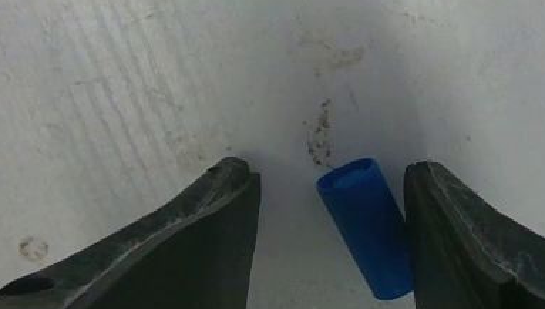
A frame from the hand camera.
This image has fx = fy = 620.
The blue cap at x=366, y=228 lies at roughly 14.7 cm from the camera.
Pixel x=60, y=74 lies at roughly 15.1 cm from the camera.
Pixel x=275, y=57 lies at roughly 14.6 cm from the camera.
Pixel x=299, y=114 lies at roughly 14.9 cm from the camera.
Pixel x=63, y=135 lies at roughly 15.4 cm from the camera.
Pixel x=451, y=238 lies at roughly 9.4 cm from the camera.
